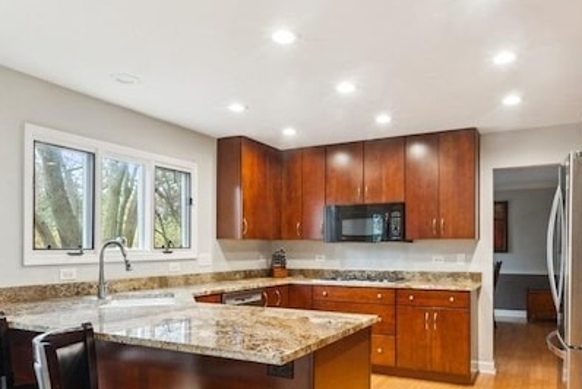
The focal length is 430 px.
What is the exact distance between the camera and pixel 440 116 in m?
3.83

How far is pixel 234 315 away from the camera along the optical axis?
2156 millimetres

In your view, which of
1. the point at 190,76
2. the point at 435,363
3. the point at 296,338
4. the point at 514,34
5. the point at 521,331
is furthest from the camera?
the point at 521,331

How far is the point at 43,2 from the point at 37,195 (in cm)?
146

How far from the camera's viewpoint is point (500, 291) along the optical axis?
723cm

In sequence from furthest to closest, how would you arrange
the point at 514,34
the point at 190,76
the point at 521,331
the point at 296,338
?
the point at 521,331, the point at 190,76, the point at 514,34, the point at 296,338

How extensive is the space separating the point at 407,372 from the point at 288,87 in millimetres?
2833

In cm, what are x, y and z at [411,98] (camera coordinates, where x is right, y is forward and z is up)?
(96, 338, 74)

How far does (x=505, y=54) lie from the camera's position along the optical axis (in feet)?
8.36

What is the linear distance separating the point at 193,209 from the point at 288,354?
10.7 feet

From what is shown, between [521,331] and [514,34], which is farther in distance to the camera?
[521,331]

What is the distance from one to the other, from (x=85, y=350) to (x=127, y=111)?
2.62m

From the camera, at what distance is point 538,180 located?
6460 mm

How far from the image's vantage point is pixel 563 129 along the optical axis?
158 inches

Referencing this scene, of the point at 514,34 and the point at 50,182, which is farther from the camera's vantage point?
the point at 50,182

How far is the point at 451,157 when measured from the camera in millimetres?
4247

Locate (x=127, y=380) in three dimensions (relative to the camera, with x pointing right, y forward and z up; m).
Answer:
(-0.76, 2.05, -0.88)

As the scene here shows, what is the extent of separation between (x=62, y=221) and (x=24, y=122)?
0.73 m

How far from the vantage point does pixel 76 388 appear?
168 cm

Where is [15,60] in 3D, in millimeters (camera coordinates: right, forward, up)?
(-1685, 2933, 810)

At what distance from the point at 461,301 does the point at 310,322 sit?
95.5 inches

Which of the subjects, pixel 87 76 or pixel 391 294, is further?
pixel 391 294

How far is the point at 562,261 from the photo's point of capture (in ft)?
7.54
